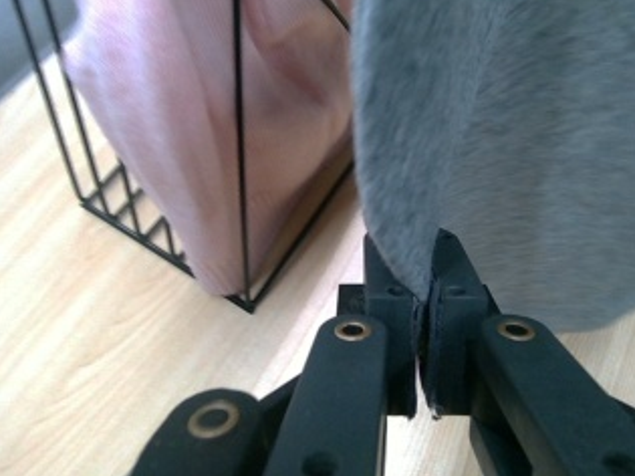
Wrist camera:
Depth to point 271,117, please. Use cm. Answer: 21.5
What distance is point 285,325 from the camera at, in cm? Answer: 26.4
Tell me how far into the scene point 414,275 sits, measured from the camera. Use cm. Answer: 8.4
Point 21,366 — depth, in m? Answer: 0.287
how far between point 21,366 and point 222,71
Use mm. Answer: 233
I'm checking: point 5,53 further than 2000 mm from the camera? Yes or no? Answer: no
